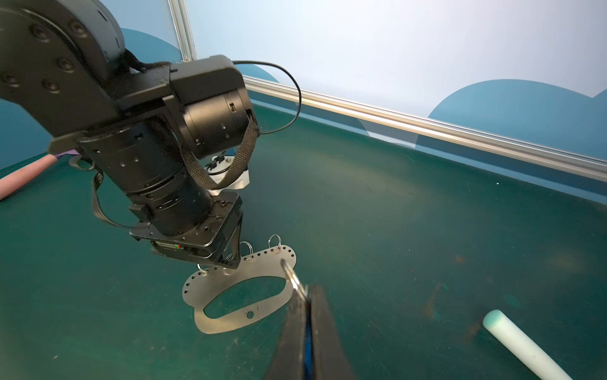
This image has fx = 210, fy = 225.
Check whether the distance from the camera to the spot at pixel column 256, row 256 is below 20 centimetres.
Answer:
No
Kindly provide the distance between the spot at pixel column 256, row 256 and the spot at pixel column 438, row 72. Answer in a sentence.
Answer:
The vector from the spot at pixel column 256, row 256 to the spot at pixel column 438, row 72 has a length of 50.7 centimetres.
What depth does the camera see the spot at pixel column 113, row 100 at? Answer in a sentence.
Answer:
From the viewpoint of this photo, the spot at pixel column 113, row 100 is 12.9 centimetres away.
From this vantage point, how far off is the spot at pixel column 438, row 72? Answer in a sentence.
Answer:
The spot at pixel column 438, row 72 sits 46.6 centimetres from the camera.
Work out how far the spot at pixel column 195, row 269 is from the camera's viewpoint. Answer in a sentence.
Answer:
The spot at pixel column 195, row 269 has a depth from the camera of 29.5 centimetres.
From the camera's point of view, is the spot at pixel column 211, row 256 or the spot at pixel column 236, row 35 farther away? Answer in a sentence.
Answer:
Comparing the spot at pixel column 236, row 35 with the spot at pixel column 211, row 256, the object at greater depth is the spot at pixel column 236, row 35.
How far does the camera sit from the spot at pixel column 57, row 68? Answer in a sentence.
Answer:
From the lens, the spot at pixel column 57, row 68 is about 11.2 centimetres away.
